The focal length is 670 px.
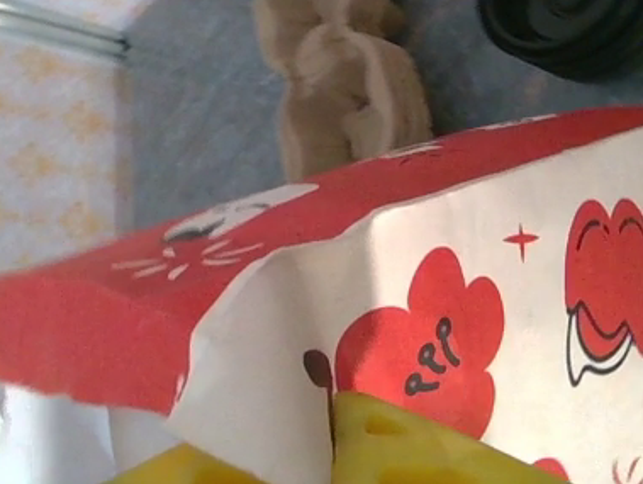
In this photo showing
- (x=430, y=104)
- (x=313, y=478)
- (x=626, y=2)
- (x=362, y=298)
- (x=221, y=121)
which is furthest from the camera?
(x=221, y=121)

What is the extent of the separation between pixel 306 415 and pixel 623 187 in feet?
0.382

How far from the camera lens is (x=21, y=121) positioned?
0.828 m

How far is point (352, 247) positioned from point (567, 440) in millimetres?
76

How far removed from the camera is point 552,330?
0.452 feet

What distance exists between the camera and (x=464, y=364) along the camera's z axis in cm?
11.6

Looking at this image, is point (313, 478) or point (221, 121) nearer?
point (313, 478)

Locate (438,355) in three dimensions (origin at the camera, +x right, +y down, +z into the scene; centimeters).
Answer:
(1.9, 1.9, 11.1)

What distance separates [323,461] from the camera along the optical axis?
7.3 centimetres

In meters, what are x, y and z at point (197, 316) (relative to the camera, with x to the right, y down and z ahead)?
(-0.014, 0.009, 0.079)

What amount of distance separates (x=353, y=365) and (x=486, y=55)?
355 mm

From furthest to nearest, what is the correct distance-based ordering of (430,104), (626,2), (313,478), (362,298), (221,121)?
(221,121) → (430,104) → (626,2) → (362,298) → (313,478)

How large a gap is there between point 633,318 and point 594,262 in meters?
0.025

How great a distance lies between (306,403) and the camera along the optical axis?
0.080 metres

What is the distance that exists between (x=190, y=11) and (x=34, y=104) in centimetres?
26.1

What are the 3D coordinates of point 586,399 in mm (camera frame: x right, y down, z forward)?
(58, 35, 148)

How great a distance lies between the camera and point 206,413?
74mm

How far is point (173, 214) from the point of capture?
71.5 cm

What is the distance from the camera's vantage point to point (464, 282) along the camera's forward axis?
4.61 inches

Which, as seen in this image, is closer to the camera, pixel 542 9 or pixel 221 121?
pixel 542 9

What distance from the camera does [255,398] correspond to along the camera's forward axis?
7.5 cm
